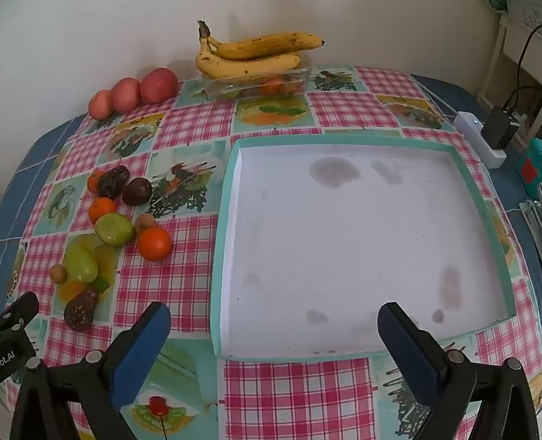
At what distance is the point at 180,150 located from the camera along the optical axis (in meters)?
0.323

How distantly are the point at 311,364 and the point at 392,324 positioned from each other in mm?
123

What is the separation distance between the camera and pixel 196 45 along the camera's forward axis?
41.1cm

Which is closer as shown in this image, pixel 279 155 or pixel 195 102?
pixel 279 155

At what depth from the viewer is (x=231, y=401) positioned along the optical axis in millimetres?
160

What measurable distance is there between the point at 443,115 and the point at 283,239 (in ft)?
1.309

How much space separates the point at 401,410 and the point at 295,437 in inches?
3.66

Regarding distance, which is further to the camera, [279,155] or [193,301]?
[279,155]

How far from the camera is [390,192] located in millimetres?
257

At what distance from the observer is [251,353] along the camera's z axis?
18.3 cm

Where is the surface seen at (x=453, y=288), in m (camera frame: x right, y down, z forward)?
(0.185, 0.066, 0.191)

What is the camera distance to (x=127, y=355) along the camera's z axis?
2.46 inches

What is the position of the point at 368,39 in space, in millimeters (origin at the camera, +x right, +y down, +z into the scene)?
(206, -394, 394)

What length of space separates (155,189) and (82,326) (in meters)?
0.190

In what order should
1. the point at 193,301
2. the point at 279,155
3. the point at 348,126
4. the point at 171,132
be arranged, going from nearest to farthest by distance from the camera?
the point at 193,301, the point at 279,155, the point at 348,126, the point at 171,132

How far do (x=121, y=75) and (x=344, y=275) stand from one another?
62.0 cm

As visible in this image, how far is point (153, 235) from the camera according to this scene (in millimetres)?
222

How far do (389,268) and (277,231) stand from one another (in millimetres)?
115

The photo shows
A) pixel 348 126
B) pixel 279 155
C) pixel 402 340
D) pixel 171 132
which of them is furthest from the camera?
pixel 171 132

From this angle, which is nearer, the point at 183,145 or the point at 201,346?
the point at 201,346

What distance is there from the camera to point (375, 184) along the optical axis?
0.264 m

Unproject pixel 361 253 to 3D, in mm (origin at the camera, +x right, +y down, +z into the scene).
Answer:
(86, 32, 222)

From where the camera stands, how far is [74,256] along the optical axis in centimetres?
21.2
